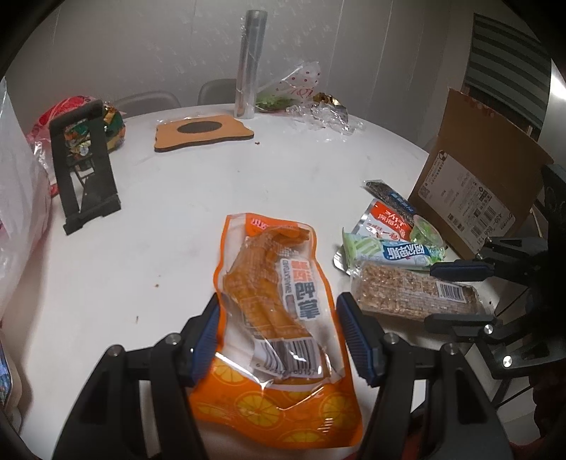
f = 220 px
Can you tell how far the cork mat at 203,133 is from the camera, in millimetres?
Close to 355 mm.
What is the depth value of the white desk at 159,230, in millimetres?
I'd say 181 mm.
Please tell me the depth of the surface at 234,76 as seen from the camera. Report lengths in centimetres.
It's 86.8 cm away.
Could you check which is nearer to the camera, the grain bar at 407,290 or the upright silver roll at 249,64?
That would be the grain bar.
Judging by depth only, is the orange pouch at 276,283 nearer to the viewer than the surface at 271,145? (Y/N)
Y.
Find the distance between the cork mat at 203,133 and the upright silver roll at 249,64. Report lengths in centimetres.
roughly 22.8 cm
